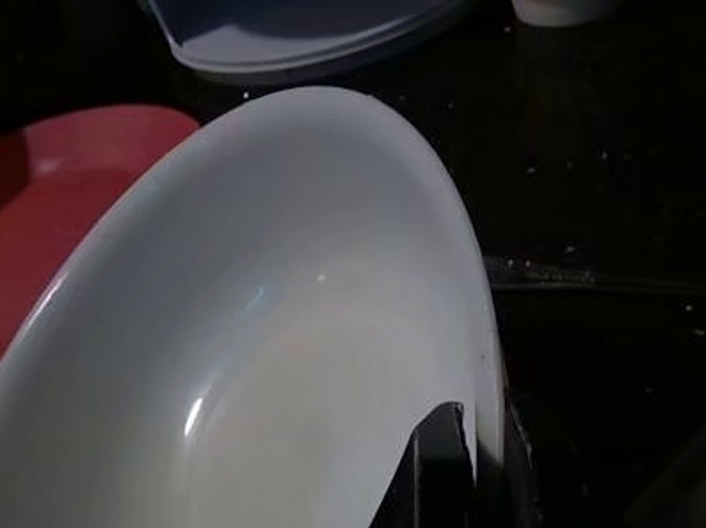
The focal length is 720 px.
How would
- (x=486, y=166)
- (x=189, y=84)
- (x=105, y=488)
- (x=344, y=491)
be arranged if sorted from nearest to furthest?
(x=344, y=491), (x=105, y=488), (x=486, y=166), (x=189, y=84)

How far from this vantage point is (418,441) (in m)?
0.086

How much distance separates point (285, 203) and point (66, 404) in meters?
0.077

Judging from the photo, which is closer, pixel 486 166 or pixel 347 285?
pixel 347 285

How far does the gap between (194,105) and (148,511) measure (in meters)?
0.296

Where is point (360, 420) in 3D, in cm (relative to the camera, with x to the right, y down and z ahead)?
(0.2, 3.4, 15.4)

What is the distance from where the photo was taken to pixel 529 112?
0.316m

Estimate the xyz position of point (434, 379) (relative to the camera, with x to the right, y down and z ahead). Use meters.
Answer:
(0.016, 0.022, 0.137)

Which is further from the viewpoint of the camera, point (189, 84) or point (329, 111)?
point (189, 84)

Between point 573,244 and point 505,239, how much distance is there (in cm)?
2.4

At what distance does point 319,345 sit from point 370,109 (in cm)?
6.2

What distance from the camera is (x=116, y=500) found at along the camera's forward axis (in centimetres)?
18.1

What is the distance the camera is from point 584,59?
0.340 meters

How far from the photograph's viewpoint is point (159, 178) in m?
0.191

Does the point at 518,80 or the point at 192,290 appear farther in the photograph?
the point at 518,80

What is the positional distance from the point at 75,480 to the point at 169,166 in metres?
0.082

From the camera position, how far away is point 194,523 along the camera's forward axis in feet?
0.567

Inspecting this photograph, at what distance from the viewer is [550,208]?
0.259 metres

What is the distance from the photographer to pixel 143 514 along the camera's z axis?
178 millimetres

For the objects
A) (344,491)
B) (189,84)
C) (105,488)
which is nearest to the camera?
(344,491)

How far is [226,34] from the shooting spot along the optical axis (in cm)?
45.0

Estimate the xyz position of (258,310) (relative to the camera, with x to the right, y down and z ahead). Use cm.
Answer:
(-2.4, 1.2, 19.1)

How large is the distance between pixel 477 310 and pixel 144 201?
0.122m
